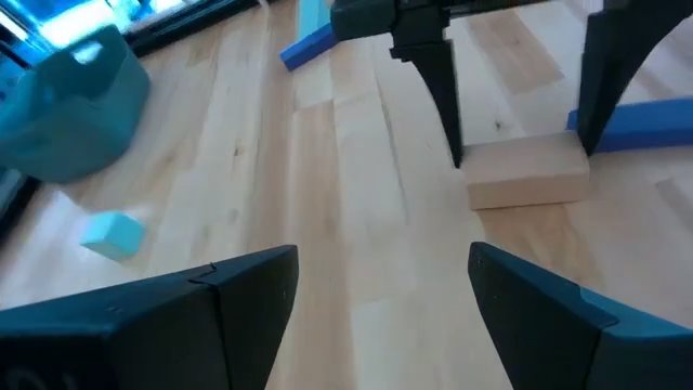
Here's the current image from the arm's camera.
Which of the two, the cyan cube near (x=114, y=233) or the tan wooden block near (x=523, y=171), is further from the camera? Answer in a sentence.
Depth comparison of the cyan cube near (x=114, y=233) and the tan wooden block near (x=523, y=171): the farther is the cyan cube.

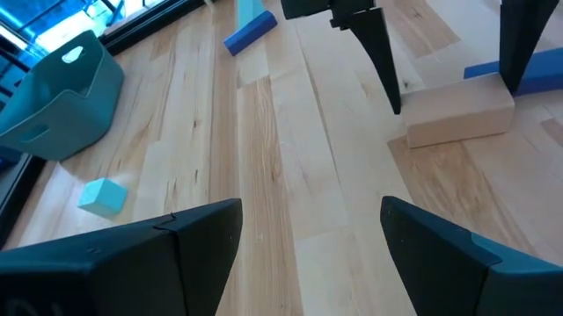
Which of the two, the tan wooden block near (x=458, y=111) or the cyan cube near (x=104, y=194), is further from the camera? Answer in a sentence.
Depth comparison of the tan wooden block near (x=458, y=111) and the cyan cube near (x=104, y=194): the farther is the cyan cube.

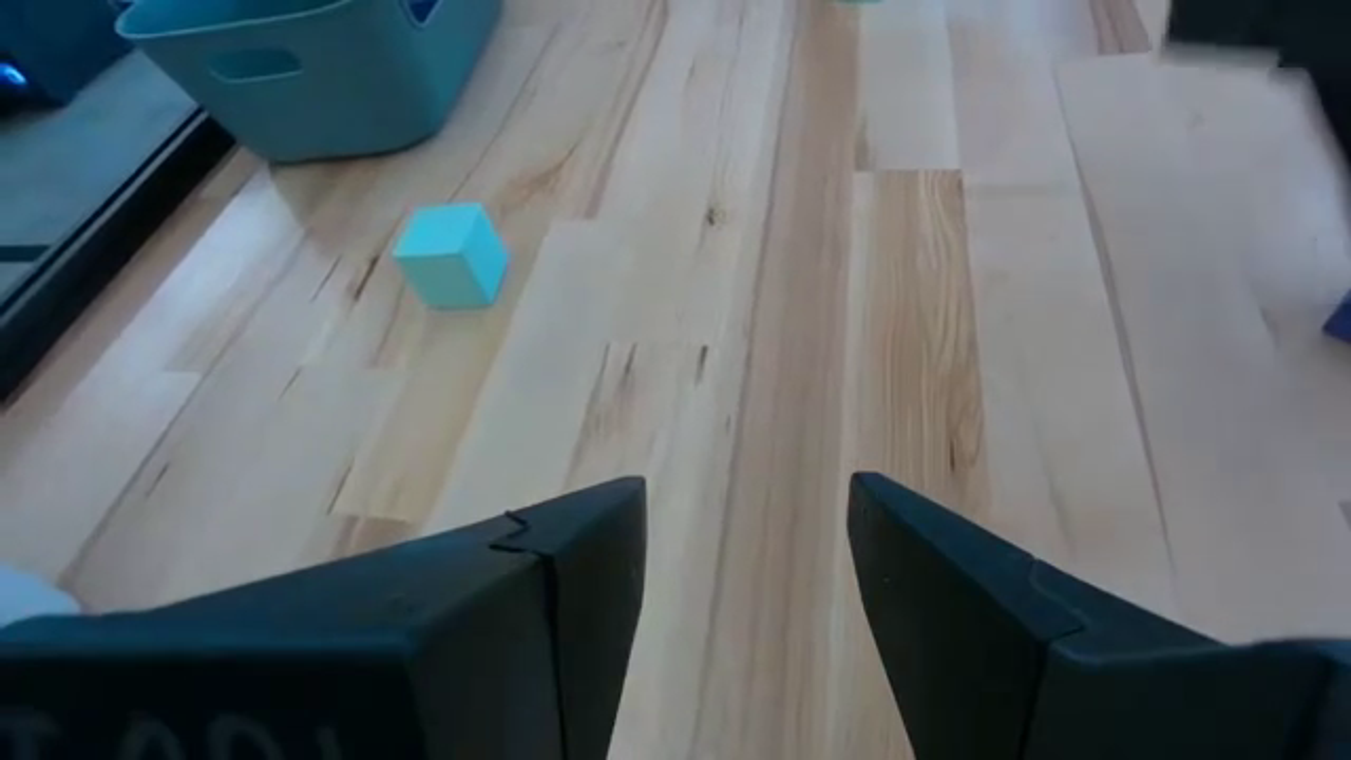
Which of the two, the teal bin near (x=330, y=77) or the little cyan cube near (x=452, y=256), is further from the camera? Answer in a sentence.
Depth comparison of the teal bin near (x=330, y=77) and the little cyan cube near (x=452, y=256): the farther is the teal bin.

